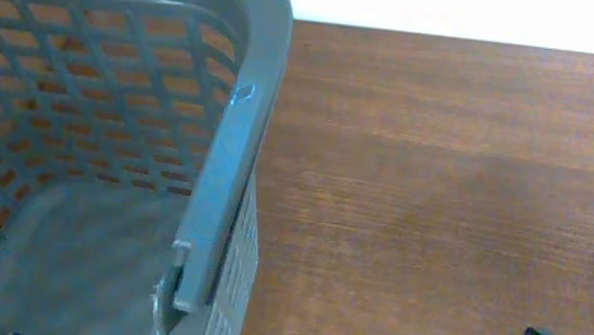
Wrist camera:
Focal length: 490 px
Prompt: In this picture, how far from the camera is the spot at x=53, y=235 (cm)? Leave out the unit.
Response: 44.3

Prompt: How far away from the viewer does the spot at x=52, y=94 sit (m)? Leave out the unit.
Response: 0.364

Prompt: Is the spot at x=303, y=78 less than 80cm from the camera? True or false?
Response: true

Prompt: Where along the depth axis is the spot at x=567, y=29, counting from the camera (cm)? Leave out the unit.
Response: 53.4

